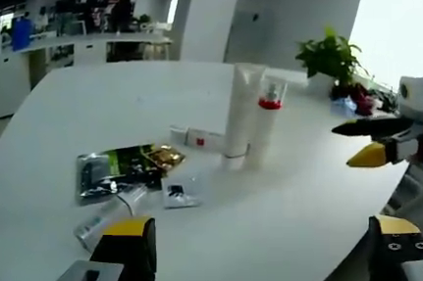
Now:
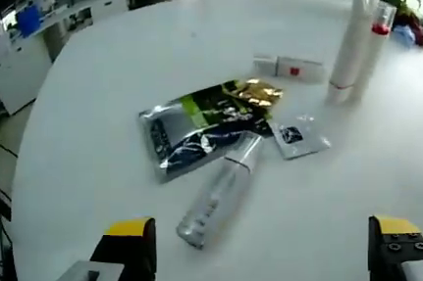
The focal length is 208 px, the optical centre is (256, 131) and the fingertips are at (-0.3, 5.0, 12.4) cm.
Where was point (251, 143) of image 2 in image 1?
[140, 192]
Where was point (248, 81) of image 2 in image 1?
[162, 146]
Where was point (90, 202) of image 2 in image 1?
[31, 206]
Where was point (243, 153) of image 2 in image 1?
[133, 197]
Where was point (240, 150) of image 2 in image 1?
[129, 193]
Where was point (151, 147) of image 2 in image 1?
[79, 181]
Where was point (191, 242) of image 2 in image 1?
[86, 244]
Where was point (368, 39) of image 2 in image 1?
[255, 115]
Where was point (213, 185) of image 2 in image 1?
[103, 210]
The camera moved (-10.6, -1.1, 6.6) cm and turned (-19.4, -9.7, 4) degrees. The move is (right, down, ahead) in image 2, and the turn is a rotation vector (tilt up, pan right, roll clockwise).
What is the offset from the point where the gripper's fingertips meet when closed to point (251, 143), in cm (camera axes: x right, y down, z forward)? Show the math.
Match in image 1: (140, 192)
Lens distortion: too large to triangulate
Depth by eye ≈ 20.7 cm
Right of the camera = (x - centre x) × depth / focal length = (251 - 256) × 20.7 / 208 = -0.5 cm
Down from the camera = (y - centre y) × depth / focal length = (143 - 131) × 20.7 / 208 = 1.2 cm
Offset = (right, down, depth) - fingertips = (-0.5, 1.2, 20.7) - (-0.3, 5.0, 12.4) = (-0.2, -3.8, 8.3) cm
Would the fingertips close on that exact spot? no
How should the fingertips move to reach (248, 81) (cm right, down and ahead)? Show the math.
Match in image 1: (162, 146)
Lens distortion: too large to triangulate
Depth by eye ≈ 31.6 cm
Right of the camera ≈ -1.1 cm
Down from the camera ≈ -7.8 cm
Offset = (right, down, depth) - fingertips = (-1.1, -7.8, 31.6) - (-0.3, 5.0, 12.4) = (-0.8, -12.8, 19.2) cm
Would the fingertips close on that exact spot? no
